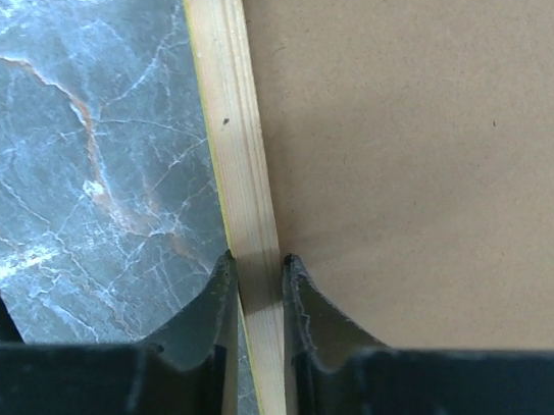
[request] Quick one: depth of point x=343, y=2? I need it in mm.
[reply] 139 mm.
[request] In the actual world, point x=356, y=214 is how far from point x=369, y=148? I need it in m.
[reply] 0.024 m.
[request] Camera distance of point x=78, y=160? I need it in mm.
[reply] 141 mm.
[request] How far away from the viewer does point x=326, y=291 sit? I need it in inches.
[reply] 6.6 in.
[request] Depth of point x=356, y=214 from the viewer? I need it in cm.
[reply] 16.1 cm.
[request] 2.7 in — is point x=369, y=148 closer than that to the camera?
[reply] No.
